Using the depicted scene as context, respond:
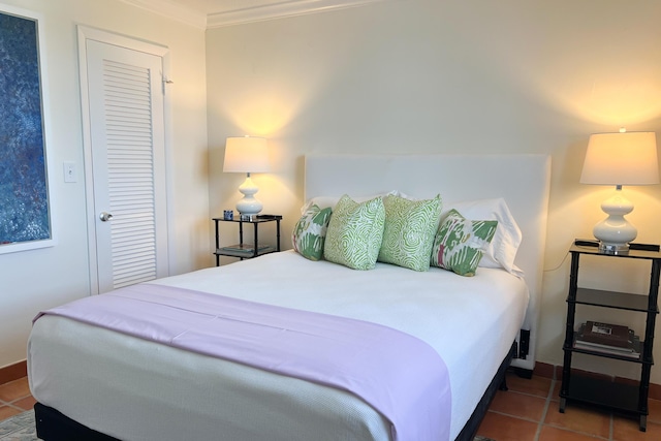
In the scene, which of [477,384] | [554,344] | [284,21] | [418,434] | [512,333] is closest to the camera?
[418,434]

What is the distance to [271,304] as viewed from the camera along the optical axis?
6.27 ft

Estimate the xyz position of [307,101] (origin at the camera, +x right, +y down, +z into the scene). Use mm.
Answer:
(-172, -877, 3488)

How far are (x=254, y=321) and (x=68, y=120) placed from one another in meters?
2.05

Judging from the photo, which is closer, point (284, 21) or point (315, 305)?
point (315, 305)

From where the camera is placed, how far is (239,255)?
348 centimetres

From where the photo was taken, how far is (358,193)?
3238 mm

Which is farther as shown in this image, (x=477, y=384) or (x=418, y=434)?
(x=477, y=384)

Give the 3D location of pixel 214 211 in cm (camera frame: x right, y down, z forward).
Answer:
(-99, -8, 402)

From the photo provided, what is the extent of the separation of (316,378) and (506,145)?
2118 mm

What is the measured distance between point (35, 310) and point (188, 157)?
155cm

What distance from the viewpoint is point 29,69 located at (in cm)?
265

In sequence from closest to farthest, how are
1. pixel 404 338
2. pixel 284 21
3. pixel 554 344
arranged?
pixel 404 338 < pixel 554 344 < pixel 284 21

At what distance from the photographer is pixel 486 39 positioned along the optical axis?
283 cm

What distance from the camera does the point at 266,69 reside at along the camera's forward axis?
363 cm

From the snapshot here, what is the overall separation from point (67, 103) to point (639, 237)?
11.1 ft

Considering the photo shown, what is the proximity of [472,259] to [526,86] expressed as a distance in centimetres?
111

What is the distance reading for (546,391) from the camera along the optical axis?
2674 millimetres

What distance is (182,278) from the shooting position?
2.32 m

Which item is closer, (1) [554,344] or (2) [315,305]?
(2) [315,305]

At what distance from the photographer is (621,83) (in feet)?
8.31

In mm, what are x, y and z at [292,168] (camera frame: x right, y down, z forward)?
(-288, -395, 3611)

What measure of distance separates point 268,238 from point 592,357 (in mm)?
2361
